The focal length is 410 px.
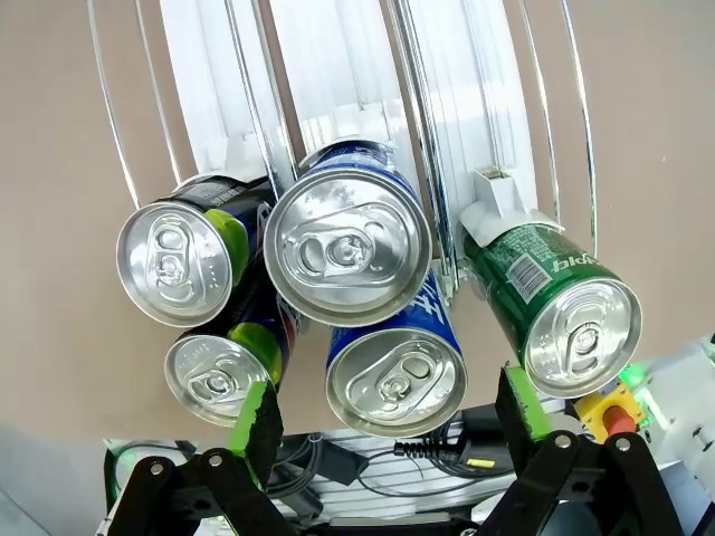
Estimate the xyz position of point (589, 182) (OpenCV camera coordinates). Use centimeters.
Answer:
(16.2, -6.3, 24.5)

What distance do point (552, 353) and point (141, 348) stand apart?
31.9 cm

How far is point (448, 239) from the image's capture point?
25.3cm

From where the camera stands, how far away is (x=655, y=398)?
1.444ft

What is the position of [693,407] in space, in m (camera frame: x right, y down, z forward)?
(0.441, 0.176, 0.376)

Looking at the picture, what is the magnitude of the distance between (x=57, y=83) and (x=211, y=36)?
0.143m

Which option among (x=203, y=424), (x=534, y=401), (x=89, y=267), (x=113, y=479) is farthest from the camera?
(x=113, y=479)

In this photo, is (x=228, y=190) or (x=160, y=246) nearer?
(x=160, y=246)

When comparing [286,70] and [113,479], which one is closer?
[286,70]

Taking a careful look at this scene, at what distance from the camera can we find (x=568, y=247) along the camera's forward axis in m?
0.155

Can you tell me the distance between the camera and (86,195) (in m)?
0.263

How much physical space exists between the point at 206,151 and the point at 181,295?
0.422 ft

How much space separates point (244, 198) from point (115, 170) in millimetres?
155

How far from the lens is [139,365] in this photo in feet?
1.059

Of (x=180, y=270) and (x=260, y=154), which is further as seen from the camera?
(x=260, y=154)

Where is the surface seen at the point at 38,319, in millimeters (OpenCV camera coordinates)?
(-317, 47, 313)

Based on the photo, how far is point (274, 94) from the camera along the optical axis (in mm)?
226

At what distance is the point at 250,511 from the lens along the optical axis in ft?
0.259

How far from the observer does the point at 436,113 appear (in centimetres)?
22.7

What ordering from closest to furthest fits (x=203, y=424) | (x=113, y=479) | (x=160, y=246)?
(x=160, y=246) < (x=203, y=424) < (x=113, y=479)

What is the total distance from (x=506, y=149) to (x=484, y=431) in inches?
15.92

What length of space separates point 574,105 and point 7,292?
20.74 inches

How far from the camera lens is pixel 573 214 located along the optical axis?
25.5 cm
